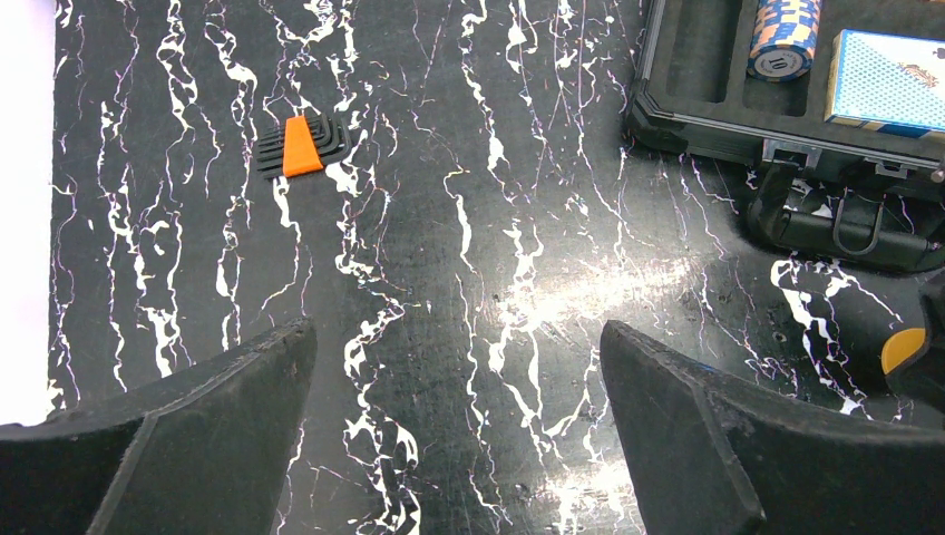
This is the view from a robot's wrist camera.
what's the side-to-side gap from the fingers to the case at (707, 112)
Measure in inches.
=> 6.6 inches right, approximately.
distance camera the case at (707, 112)
Measure in inches.
=> 12.8 inches from the camera.
